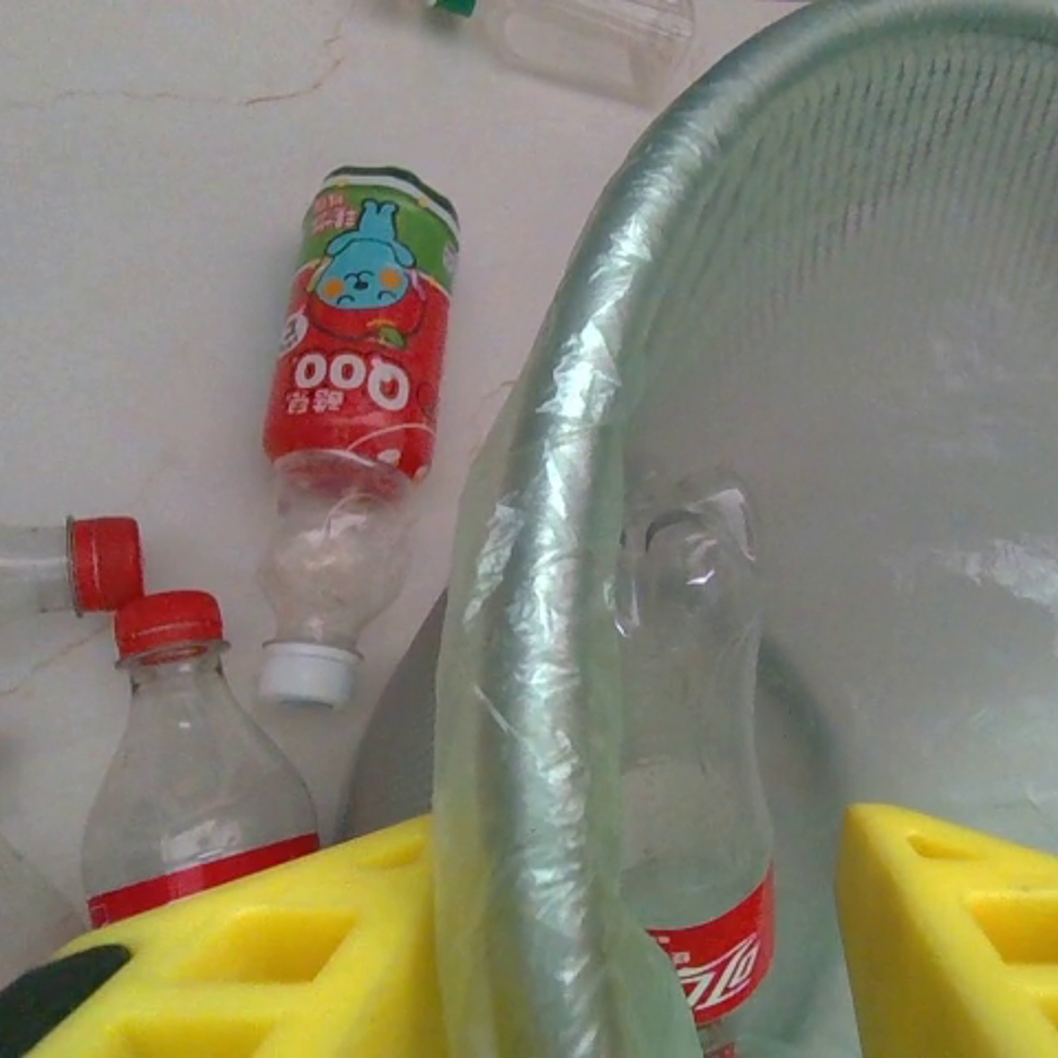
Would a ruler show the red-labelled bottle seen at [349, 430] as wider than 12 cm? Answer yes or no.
No.
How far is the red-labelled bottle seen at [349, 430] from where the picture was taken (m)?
0.299 m.
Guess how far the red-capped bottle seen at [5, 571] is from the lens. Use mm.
256 mm.
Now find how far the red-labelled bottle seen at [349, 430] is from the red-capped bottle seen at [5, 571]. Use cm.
10.9 cm.
